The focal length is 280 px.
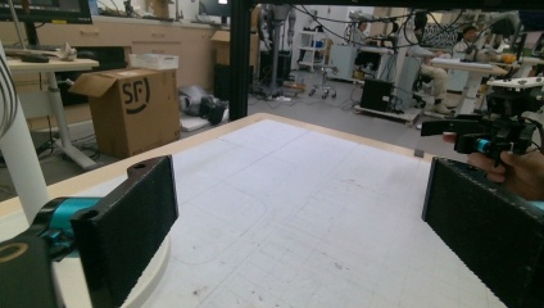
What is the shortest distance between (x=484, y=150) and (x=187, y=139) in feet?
1.722

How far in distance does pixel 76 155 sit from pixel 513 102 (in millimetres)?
2015

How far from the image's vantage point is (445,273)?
11.77 inches

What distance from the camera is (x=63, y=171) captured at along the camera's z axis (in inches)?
64.70

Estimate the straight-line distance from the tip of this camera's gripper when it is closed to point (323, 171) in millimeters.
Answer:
394

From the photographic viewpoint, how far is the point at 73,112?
230.1cm

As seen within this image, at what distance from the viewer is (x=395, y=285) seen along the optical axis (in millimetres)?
279

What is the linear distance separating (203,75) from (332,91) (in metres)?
1.884

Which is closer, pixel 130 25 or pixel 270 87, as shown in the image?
pixel 130 25

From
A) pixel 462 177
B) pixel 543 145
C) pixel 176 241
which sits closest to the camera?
pixel 462 177

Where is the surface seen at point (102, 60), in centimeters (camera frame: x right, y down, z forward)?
(-144.2, -78.8, 234.1)

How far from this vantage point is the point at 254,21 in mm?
3335

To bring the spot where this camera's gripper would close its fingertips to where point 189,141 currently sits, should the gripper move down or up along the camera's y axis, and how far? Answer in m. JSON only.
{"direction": "up", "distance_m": 0.033}

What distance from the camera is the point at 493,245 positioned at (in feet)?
0.224

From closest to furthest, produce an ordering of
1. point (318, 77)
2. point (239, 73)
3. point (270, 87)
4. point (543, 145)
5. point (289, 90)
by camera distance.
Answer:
point (543, 145) < point (239, 73) < point (270, 87) < point (289, 90) < point (318, 77)

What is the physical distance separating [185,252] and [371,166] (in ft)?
1.238

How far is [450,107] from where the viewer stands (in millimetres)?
3797

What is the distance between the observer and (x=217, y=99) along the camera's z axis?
2.719m

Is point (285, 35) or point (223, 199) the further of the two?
point (285, 35)

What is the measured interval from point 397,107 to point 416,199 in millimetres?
3255

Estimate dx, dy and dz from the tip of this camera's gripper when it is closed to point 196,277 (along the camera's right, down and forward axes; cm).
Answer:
(-8.2, 11.2, 15.5)

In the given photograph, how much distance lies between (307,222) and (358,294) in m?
0.111

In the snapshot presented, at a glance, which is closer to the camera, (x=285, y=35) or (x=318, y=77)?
(x=285, y=35)

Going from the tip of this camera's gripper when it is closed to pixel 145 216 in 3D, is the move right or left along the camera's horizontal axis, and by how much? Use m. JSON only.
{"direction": "left", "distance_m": 0.043}

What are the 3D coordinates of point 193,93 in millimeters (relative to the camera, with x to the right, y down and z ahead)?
(-732, -564, 2574)

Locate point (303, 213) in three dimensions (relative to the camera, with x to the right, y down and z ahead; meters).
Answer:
(0.042, 0.080, 0.376)

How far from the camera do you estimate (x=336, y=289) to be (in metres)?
0.269
